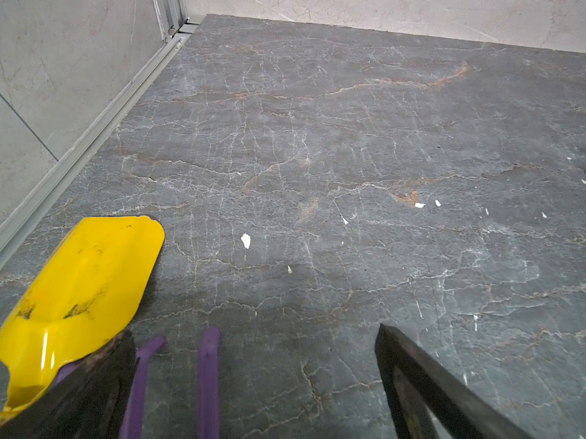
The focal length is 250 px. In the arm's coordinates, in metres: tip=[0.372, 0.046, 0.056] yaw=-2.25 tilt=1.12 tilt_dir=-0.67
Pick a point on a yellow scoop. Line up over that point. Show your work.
Yellow scoop: pixel (79, 304)
Going straight down, the gripper lands at: (257, 366)
Gap right in the picture ~ -0.084 m
Gap up in the picture ~ 0.022 m
Picture right, in the arm's axes = (cos(yaw), sin(yaw)) = (cos(-2.25), sin(-2.25)) = (-0.628, -0.778)
Picture up, in the arm's axes = (-sin(yaw), cos(yaw)) = (0.778, -0.628)
Move = gap right * picture right + gap up * picture up = -0.084 * (-0.628, -0.778) + 0.022 * (0.778, -0.628) = (0.070, 0.052) m
Goal = tip + move = (0.372, 0.046) + (0.070, 0.052) = (0.442, 0.098) m
Distance to move = sqrt(0.070**2 + 0.052**2) = 0.087 m
Lined up to begin with (within 0.02 m)? 0.087 >= 0.02, so no
